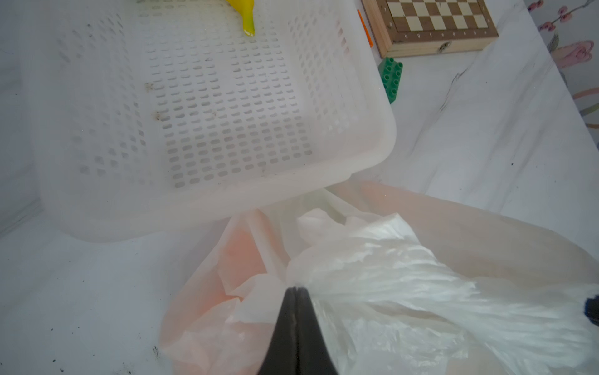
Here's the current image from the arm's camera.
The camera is 26.2 centimeters above the table.
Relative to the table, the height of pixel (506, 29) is 0.0 centimeters.
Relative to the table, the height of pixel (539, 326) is 18.7 centimeters.
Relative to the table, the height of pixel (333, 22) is 9.5 centimeters.
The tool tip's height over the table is 16.1 centimeters.
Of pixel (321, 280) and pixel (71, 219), pixel (321, 280) is higher.
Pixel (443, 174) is 0.0 centimeters above the table.
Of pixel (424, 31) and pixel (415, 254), pixel (415, 254) is higher.
